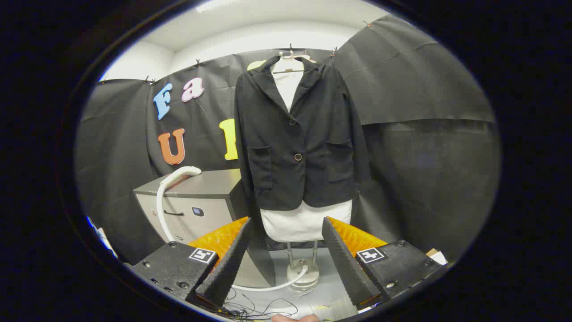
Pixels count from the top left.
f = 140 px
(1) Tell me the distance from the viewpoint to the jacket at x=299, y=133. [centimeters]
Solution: The jacket at x=299, y=133 sits about 46.7 cm away.
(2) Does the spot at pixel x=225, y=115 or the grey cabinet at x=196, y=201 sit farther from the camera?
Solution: My answer is the spot at pixel x=225, y=115.
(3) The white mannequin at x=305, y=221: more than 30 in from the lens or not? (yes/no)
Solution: no
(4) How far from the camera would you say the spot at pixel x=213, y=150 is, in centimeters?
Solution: 92.5 cm, roughly.
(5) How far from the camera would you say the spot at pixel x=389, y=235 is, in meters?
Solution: 0.650 m or so.
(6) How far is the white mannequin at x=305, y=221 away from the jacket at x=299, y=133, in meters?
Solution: Around 0.359 m, point to point.
